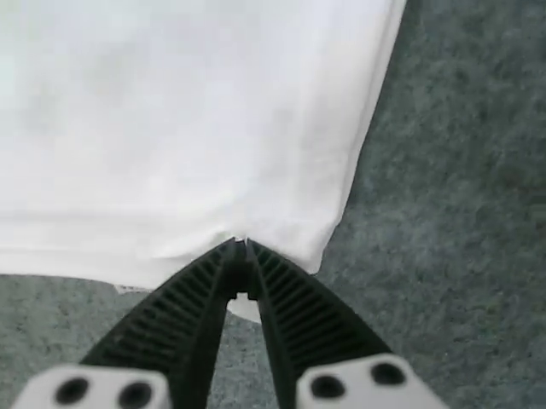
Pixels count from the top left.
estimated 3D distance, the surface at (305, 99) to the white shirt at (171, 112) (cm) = 4.2
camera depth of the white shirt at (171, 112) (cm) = 12.2
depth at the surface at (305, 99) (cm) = 11.8
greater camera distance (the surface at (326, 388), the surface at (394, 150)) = surface at (394, 150)
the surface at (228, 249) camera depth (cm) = 12.5
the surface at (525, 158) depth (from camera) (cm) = 12.5
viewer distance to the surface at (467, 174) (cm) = 12.7
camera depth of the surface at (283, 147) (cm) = 12.6
